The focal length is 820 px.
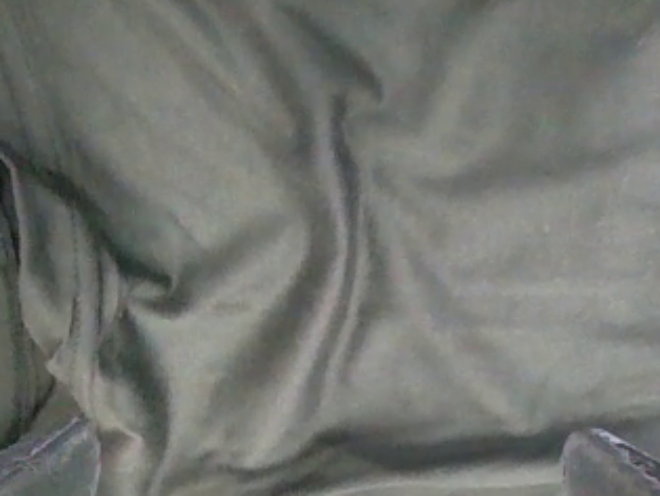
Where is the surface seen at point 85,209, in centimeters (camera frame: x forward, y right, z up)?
(23.0, -6.8, 1.0)

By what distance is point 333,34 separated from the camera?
194 millimetres

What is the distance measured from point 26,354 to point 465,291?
0.138 metres

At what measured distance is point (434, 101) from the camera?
197mm

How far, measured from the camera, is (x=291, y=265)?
0.739 ft

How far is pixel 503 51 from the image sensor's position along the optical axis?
189mm

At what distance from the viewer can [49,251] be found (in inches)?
9.11

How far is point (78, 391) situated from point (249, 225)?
0.268ft

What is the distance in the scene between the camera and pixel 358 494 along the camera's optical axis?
26.3 cm

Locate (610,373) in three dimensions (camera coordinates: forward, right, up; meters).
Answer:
(0.224, 0.078, -0.035)

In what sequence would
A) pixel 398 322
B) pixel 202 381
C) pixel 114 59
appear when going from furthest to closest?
pixel 202 381
pixel 398 322
pixel 114 59

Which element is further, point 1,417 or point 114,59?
point 1,417

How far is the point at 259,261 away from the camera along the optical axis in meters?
0.227

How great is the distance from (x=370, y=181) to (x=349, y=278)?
0.029 m

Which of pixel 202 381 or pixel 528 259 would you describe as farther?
pixel 202 381

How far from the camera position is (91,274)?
9.24 inches

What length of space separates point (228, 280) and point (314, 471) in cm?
7.3

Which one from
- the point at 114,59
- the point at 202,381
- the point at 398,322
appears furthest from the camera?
the point at 202,381

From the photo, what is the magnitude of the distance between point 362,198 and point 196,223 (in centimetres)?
4.6

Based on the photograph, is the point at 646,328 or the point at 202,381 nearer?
the point at 646,328

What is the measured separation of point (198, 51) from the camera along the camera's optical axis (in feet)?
0.662

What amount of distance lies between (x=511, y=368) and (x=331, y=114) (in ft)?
0.288

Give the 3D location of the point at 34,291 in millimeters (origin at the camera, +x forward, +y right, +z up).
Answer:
(237, -85, -13)
